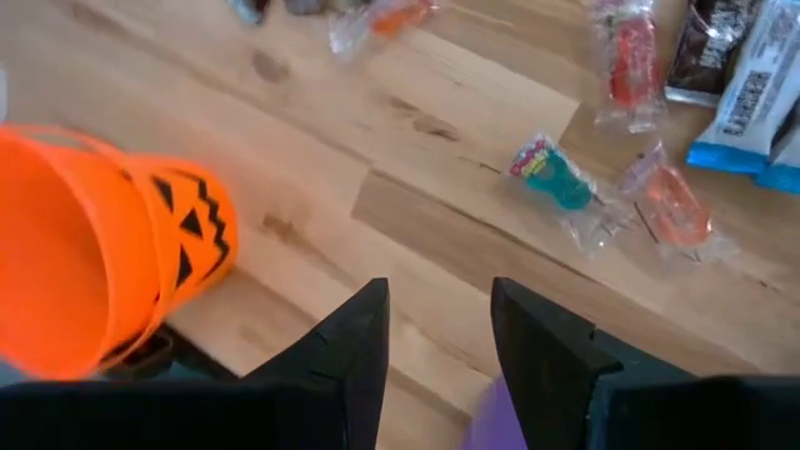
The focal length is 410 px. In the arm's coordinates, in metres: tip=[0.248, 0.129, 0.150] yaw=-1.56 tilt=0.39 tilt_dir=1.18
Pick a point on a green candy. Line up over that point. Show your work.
Green candy: pixel (556, 176)
Spot straight below the gripper: (517, 204)
Offset right in the image ≈ 0.022 m
Offset up in the image ≈ 0.019 m
Image right, in the arm's axes = (cos(yaw), sin(yaw)) = (cos(-1.56), sin(-1.56)) = (0.011, -1.000)
Image up, in the arm's axes = (-sin(yaw), cos(yaw)) = (1.000, 0.011)
Move = offset right * image right + offset up * image up = 0.022 * (0.011, -1.000) + 0.019 * (1.000, 0.011) = (0.019, -0.022) m
New position = tip + move = (0.248, 0.129) + (0.019, -0.022) = (0.267, 0.107) m
Distance to move = sqrt(0.019^2 + (-0.022)^2) = 0.029 m
Lined up before moving (within 0.02 m)? 0.029 >= 0.02, so no
